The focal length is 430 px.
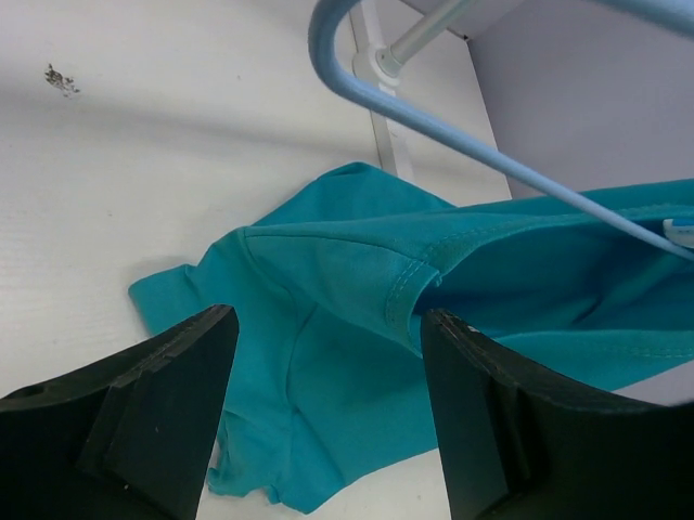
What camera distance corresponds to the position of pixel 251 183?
345mm

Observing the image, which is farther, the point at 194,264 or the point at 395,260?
the point at 194,264

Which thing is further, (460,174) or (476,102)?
(476,102)

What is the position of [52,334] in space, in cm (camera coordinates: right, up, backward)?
(-15.8, -3.7, -22.9)

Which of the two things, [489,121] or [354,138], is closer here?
[354,138]

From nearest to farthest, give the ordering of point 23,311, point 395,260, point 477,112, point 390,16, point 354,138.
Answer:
point 395,260, point 23,311, point 354,138, point 390,16, point 477,112

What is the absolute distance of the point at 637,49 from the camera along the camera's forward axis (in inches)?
23.58

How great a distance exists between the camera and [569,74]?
0.66 m

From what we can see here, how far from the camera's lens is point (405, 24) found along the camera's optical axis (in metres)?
0.60

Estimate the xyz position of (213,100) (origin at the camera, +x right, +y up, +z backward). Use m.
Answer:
(-0.105, 0.135, -0.341)

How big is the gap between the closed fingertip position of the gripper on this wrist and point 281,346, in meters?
0.14

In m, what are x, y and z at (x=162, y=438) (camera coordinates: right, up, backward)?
(-0.039, -0.037, -0.091)

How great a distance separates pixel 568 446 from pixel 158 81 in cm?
34.6

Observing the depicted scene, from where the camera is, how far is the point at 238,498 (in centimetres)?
27.1

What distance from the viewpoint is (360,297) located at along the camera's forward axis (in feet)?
0.63

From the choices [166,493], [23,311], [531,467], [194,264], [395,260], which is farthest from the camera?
[194,264]

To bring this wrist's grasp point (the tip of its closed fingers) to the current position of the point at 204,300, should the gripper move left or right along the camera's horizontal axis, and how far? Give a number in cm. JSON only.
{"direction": "left", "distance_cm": 8.4}

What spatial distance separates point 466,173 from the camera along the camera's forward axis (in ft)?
1.97

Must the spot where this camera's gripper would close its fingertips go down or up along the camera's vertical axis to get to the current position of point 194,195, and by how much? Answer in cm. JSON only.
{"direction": "up", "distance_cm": 6.9}

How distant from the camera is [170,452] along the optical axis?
0.315 feet

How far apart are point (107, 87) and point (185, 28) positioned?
9.7 cm

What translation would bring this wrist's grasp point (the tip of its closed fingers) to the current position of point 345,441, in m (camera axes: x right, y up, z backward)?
(0.007, -0.092, -0.115)

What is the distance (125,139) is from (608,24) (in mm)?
696

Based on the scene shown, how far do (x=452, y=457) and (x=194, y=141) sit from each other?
0.29 metres

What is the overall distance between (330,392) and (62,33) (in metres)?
0.29

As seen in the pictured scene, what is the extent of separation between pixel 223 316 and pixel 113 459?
6.6 centimetres

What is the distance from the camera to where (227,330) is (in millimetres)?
140
